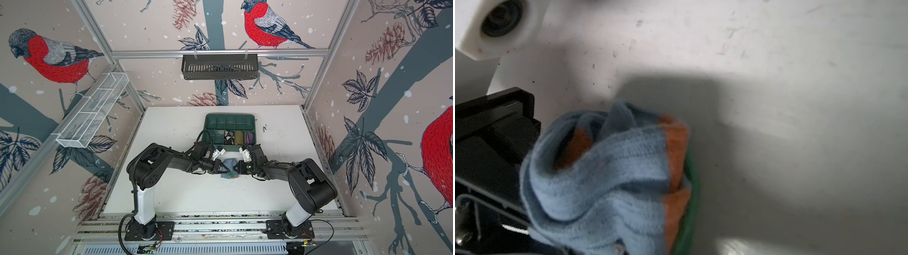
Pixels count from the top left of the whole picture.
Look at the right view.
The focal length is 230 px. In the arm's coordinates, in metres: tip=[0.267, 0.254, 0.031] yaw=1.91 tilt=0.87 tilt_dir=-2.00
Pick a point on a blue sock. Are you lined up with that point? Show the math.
Blue sock: pixel (606, 197)
Going straight down, the gripper lands at: (646, 254)
Error right in the picture ~ 0.000 m
Error up in the picture ~ 0.024 m
Picture right, in the arm's axes = (cos(yaw), sin(yaw)) = (cos(1.91), sin(1.91)) = (-0.333, 0.943)
Picture up, in the arm's axes = (-sin(yaw), cos(yaw)) = (-0.943, -0.333)
Move = error right * picture right + error up * picture up = 0.000 * (-0.333, 0.943) + 0.024 * (-0.943, -0.333) = (-0.023, -0.008) m
Goal = tip + move = (0.267, 0.254) + (-0.023, -0.008) = (0.244, 0.246) m
Length of the move = sqrt((-0.023)**2 + (-0.008)**2) = 0.024 m
Lined up (within 0.02 m)? 0.024 >= 0.02, so no
